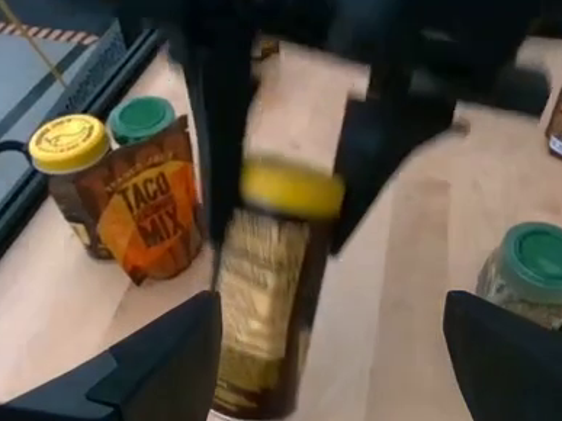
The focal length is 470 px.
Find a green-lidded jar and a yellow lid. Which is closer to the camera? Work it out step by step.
Green-lidded jar: pixel (535, 275), depth ~ 23.2 cm
Yellow lid: pixel (70, 144), depth ~ 29.6 cm
Depths: 23.2 < 29.6
Answer: green-lidded jar
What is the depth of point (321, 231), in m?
0.183
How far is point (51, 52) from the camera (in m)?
2.107
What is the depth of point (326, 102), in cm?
49.9
